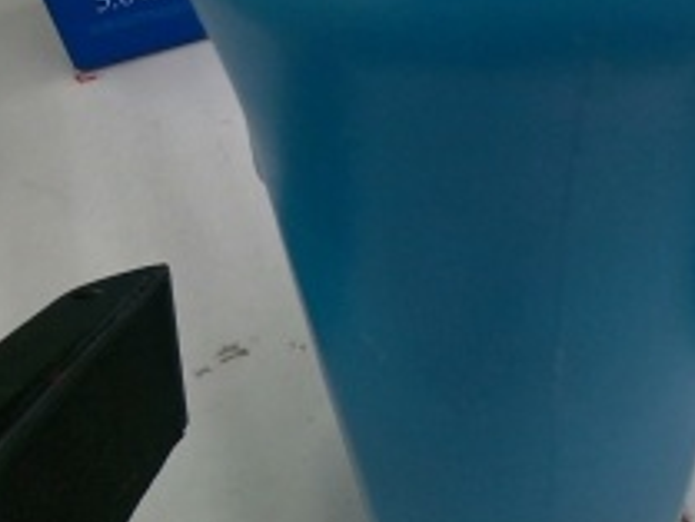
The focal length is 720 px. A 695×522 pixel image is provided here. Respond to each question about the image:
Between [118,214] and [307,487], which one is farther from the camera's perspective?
[118,214]

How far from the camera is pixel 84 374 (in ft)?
0.253

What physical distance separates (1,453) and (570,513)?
5.2cm

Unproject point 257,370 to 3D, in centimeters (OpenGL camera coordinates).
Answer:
(-2.5, -3.1, -21.3)

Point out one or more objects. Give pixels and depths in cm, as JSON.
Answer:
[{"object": "bottle", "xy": [527, 234], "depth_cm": 4.4}]

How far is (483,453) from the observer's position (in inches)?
2.48

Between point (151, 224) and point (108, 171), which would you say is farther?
point (108, 171)

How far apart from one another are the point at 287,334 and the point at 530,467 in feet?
0.527

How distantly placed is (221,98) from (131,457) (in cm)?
25.2

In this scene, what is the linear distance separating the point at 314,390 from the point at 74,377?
0.436 ft

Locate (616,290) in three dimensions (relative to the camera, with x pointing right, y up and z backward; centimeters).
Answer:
(1.9, -0.2, -4.8)

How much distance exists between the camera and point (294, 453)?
0.630 feet

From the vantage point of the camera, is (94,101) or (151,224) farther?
(94,101)

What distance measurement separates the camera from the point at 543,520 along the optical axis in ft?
0.234

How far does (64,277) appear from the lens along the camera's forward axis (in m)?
0.253

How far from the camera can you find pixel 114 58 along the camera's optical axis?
347 mm

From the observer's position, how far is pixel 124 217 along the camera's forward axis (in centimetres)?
27.0

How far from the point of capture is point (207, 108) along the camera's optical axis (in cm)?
31.4
